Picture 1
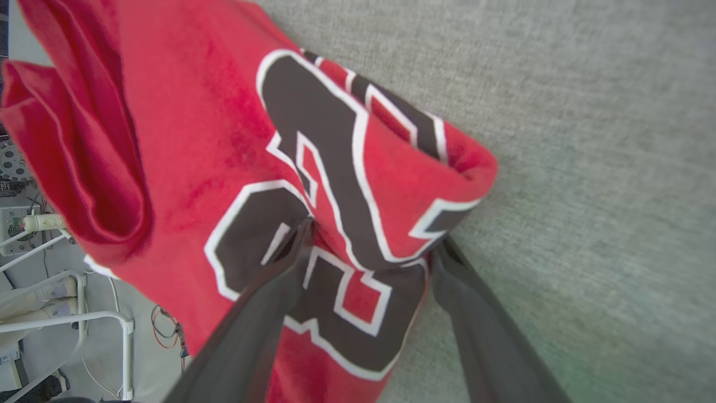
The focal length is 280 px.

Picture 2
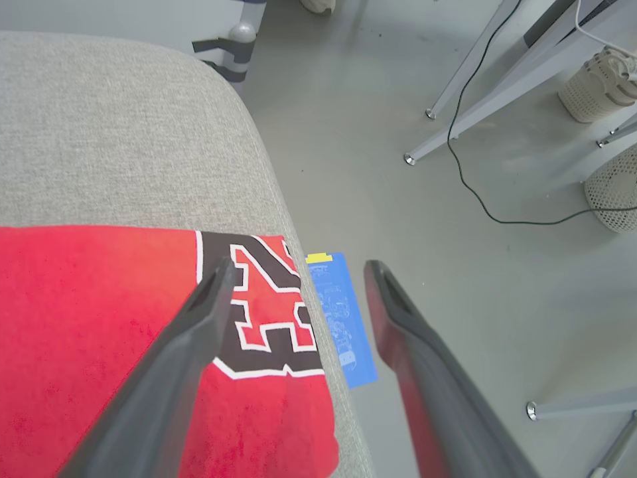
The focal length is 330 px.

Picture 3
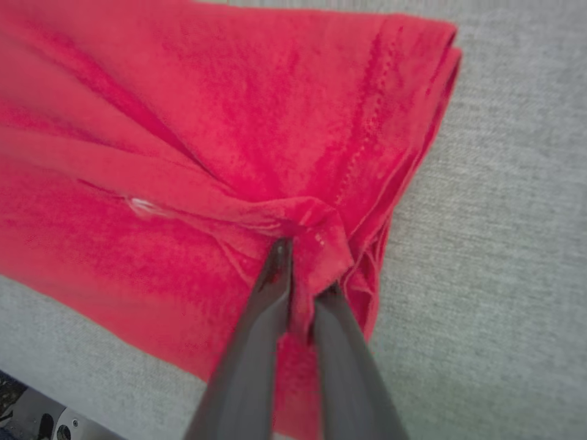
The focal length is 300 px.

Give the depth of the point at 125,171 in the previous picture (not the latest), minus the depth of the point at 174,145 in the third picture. 96 mm.
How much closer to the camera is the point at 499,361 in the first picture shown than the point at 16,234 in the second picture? 79 mm.
